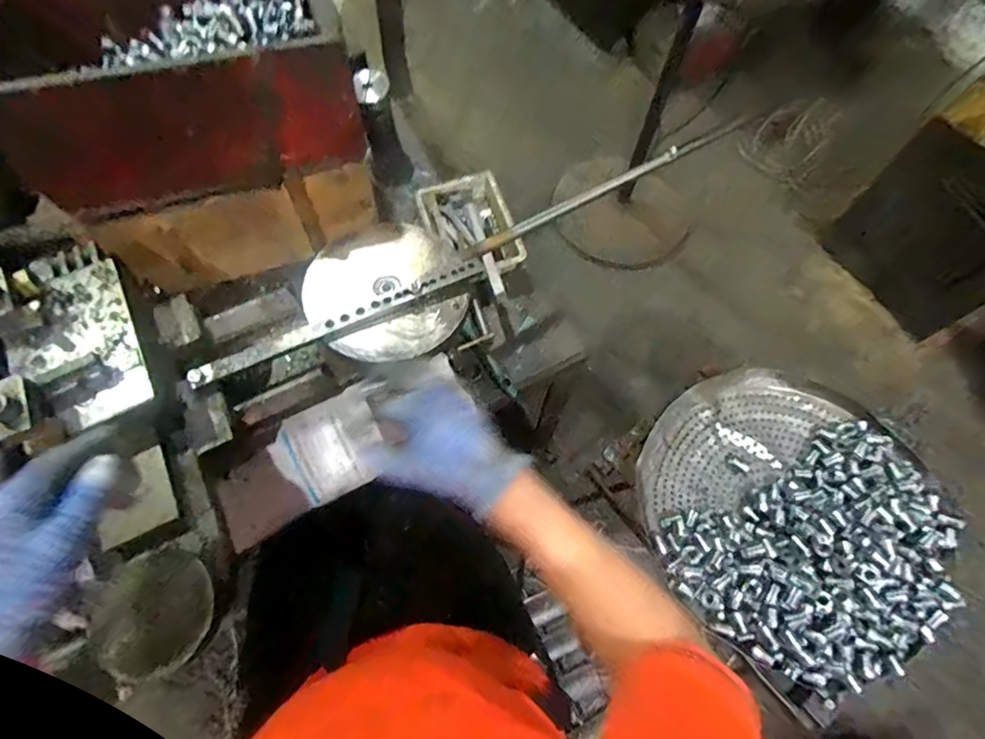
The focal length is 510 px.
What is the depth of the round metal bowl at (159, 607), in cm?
43.6
